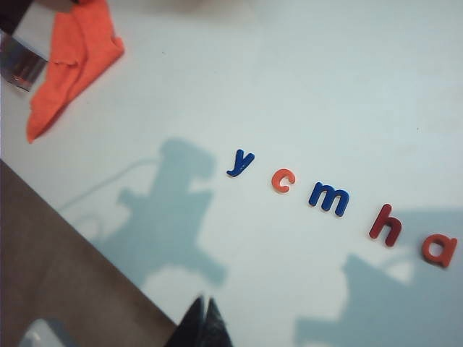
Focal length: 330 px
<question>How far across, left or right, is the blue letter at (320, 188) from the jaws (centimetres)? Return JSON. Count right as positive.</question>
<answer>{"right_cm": 8.6}</answer>
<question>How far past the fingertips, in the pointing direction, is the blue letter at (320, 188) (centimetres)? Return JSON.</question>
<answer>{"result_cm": 19.9}</answer>
